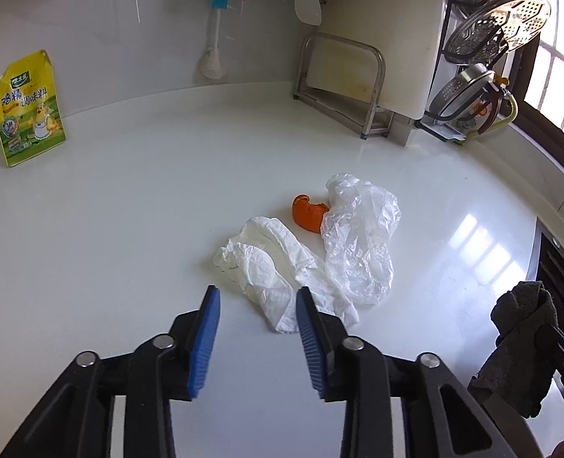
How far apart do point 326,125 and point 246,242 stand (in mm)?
338

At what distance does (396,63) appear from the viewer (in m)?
0.336

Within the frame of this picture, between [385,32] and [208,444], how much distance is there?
556 mm

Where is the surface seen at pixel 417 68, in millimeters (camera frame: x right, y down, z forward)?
(219, -249, 316)

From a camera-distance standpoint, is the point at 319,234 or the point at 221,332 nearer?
the point at 221,332

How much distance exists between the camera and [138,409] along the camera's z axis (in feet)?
0.149

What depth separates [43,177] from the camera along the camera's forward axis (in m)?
0.248

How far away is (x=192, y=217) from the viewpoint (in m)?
0.241

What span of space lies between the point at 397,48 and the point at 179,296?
1.511ft

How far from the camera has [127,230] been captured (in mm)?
215

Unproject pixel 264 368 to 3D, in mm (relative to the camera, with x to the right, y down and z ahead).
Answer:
(-10, 91, 155)

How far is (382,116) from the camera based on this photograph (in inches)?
18.03

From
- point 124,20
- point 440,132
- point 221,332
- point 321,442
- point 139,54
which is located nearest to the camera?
point 321,442

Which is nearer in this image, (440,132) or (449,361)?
(449,361)

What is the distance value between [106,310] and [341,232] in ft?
0.651

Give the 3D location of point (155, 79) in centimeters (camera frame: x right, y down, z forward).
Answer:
(-22.0, -27.1, 37.6)

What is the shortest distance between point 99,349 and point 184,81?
1.502 feet

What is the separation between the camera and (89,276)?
17.2 centimetres

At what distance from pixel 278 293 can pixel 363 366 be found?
12.4cm

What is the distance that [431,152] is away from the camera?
1.585 ft

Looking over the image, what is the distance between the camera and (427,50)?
0.291 metres

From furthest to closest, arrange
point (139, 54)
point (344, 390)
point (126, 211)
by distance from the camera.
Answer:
point (139, 54)
point (126, 211)
point (344, 390)

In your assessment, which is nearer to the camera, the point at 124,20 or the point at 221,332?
the point at 221,332
